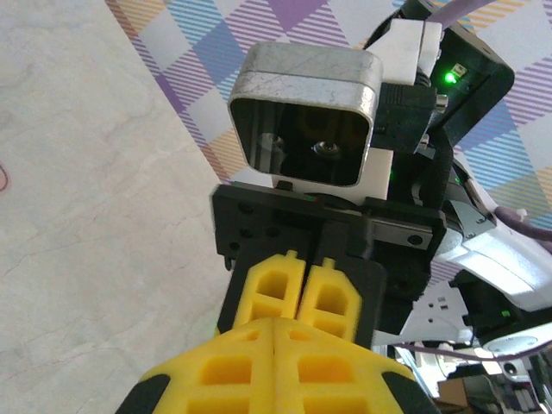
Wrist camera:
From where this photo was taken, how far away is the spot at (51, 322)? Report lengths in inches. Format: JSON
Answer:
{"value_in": 13.3}
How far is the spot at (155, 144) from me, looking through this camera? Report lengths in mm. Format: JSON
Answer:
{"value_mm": 584}
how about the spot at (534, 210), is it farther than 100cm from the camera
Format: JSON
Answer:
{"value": false}
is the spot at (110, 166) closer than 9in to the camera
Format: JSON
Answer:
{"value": false}
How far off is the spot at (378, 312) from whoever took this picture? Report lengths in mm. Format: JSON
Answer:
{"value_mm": 116}
